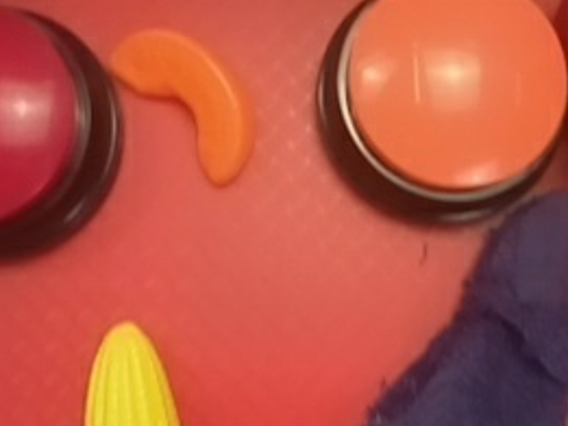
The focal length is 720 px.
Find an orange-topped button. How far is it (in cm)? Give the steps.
Position in the image: (453, 61)
Edges: (347, 80), (566, 80)
Span in pixels = 566 − 347 = 219 px
True span ≈ 7.1 cm
Depth = focal length × true span / span in pixels = 720 × 7.1 / 219 = 23.3 cm
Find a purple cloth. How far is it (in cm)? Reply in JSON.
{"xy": [473, 416], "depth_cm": 24.2}
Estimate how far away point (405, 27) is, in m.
0.226
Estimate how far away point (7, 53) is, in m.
0.219
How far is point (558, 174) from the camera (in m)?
0.260
